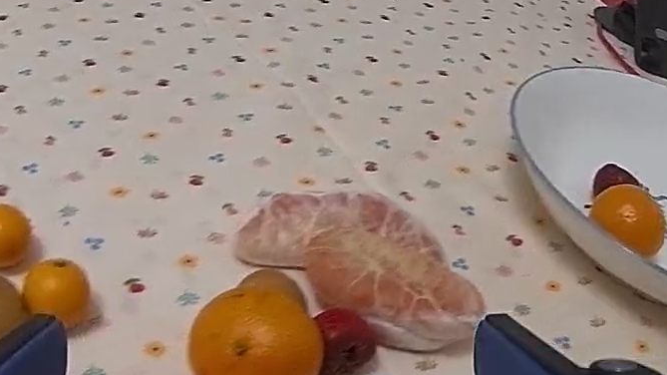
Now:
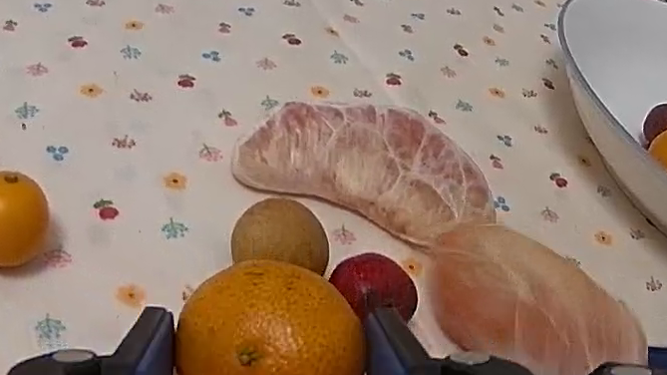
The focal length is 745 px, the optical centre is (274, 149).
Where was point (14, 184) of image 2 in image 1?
[62, 267]
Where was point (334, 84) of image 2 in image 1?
[319, 174]
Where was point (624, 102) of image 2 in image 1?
[580, 166]
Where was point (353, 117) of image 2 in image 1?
[328, 202]
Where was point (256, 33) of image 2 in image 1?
[254, 135]
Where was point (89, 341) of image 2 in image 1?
out of view
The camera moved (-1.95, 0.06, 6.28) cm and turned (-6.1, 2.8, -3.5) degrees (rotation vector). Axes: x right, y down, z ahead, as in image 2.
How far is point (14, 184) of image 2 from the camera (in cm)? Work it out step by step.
Same point in image 1: (62, 267)
Lens distortion: too large to triangulate
Estimated depth ≈ 19.0 cm
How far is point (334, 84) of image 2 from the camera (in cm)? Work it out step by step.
Same point in image 1: (319, 174)
Lens distortion: small
Corrected for the turn = (319, 174) rotated by (6.1, -2.8, 3.5) degrees = (283, 96)
Disparity in x = 283 − 334 = -51 px
Pixels from centre = 283 − 274 = 9 px
Depth = (focal length × move right − pixels from centre × move ahead) / disparity = (745 × (-1.95) − 9 × 6.28) / (-51) = (-1452.75 − 56.52) / (-51) = -1509.27 / (-51) = 29.6 cm
